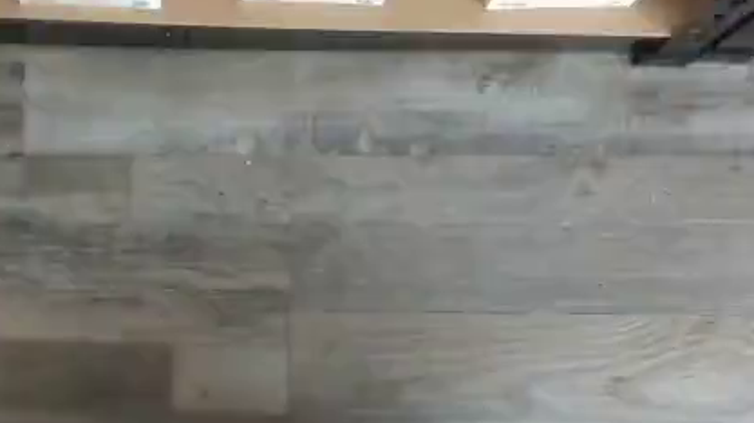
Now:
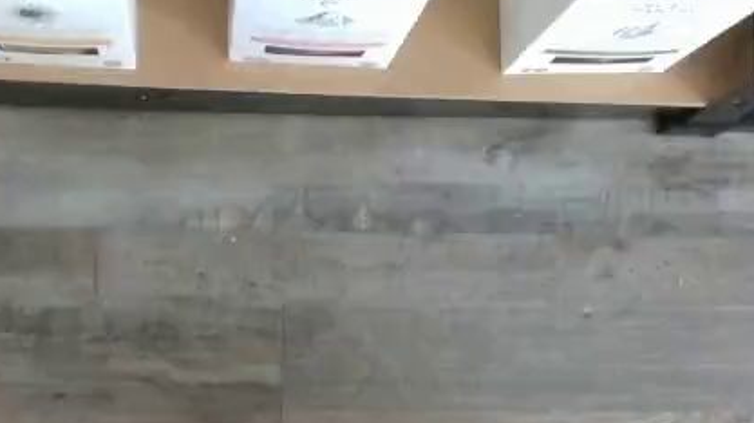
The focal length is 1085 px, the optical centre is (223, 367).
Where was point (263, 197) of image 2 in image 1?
[275, 124]
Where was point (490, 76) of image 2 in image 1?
[475, 11]
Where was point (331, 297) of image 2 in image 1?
[336, 213]
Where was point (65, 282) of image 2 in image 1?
[101, 201]
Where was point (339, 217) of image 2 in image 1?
[343, 142]
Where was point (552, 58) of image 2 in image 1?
out of view
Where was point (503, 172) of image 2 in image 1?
[492, 100]
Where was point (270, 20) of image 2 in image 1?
out of view
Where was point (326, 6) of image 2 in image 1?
out of view
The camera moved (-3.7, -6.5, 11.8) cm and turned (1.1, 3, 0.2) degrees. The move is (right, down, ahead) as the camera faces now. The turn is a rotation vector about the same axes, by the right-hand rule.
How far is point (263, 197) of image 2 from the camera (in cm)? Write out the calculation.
In image 1: (275, 124)
Lens distortion: small
With the camera's turn undone = (275, 124) rotated by (-1.1, -3, -0.2) degrees = (217, 146)
Parallax in y = 146 − 197 = -51 px
Pixels from centre = 146 − 367 = -221 px
Depth = (focal length × move down − pixels from centre × move ahead) / parallax = (1085 × (-6.5) − (-221) × 11.8) / (-51) = (-7052.5 − (-2607.8)) / (-51) = -4444.7 / (-51) = 87.2 cm
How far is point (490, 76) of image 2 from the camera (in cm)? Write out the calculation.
In image 1: (475, 11)
Lens distortion: small
With the camera's turn undone = (475, 11) rotated by (-1.1, -3, -0.2) degrees = (413, 37)
Parallax in x = 413 − 490 = -77 px
Pixels from centre = 413 − 223 = 190 px
Depth = (focal length × move right − pixels from centre × move ahead) / parallax = (1085 × (-3.7) − 190 × 11.8) / (-77) = (-4014.5 − 2242) / (-77) = -6256.5 / (-77) = 81.3 cm
